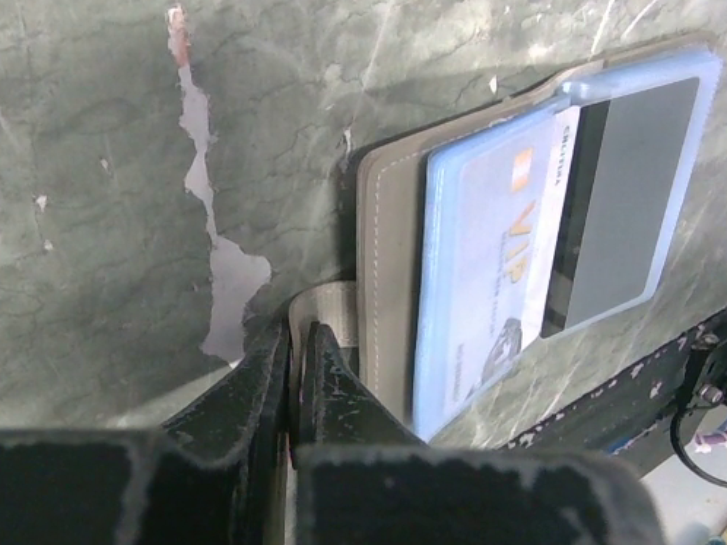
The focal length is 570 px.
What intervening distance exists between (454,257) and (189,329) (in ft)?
0.222

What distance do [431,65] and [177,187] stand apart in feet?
0.226

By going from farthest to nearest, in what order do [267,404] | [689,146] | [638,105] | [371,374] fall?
1. [689,146]
2. [638,105]
3. [371,374]
4. [267,404]

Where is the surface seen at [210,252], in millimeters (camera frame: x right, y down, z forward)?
(-35, -5, 129)

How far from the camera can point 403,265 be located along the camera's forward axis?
141 millimetres

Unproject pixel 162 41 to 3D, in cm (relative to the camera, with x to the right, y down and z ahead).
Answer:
(-3.7, -4.3, 10.3)

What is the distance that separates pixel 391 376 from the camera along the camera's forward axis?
15.9 centimetres

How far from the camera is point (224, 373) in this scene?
0.482 feet

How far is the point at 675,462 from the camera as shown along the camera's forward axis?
44.8 centimetres

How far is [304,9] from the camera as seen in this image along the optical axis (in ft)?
0.380

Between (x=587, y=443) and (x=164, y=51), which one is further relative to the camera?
(x=587, y=443)

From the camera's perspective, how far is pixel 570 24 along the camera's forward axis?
0.163 metres

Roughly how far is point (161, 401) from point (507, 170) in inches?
4.10

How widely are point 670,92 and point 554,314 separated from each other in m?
0.081

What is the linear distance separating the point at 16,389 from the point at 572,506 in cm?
12.0

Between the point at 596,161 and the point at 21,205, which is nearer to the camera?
the point at 21,205

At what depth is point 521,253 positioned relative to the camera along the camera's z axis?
172mm

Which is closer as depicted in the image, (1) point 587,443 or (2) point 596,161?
(2) point 596,161

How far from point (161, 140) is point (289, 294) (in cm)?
5.3

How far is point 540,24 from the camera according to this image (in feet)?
0.513

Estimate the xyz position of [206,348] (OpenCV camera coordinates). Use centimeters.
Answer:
(-3.9, 1.9, 14.0)

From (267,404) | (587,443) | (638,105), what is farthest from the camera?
(587,443)

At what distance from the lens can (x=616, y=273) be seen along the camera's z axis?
8.43 inches
